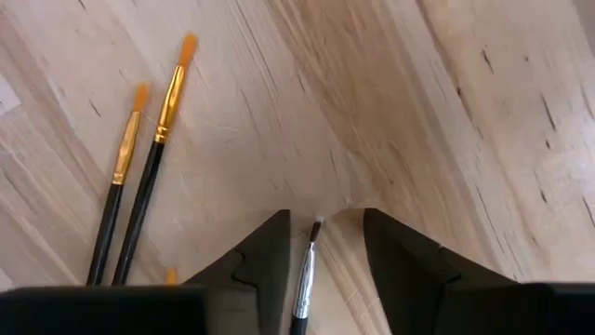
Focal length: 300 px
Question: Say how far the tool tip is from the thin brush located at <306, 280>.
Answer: 29 mm

